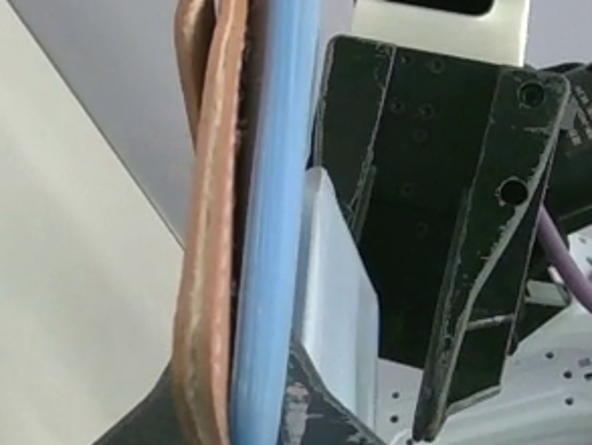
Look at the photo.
[request] distance from camera to the spot at 253,395? Measure in centimetres. Leave out the unit.
[reply] 9.1
[request] in the picture how much farther away the spot at 124,73 is than the spot at 378,138
Measure in centimetres. Leave out the unit.
[reply] 63.5
[request] What's the camera depth reading for the spot at 267,187? Measure in centimetres. Leave out the unit.
[reply] 9.2
[request] Need the closer of the spot at 69,197 and the spot at 500,94 to the camera.
[reply] spot at 500,94
[request] Along the viewing direction, how far away is the spot at 366,45? Measure in centimetres. Leave out the unit.
[reply] 27.5
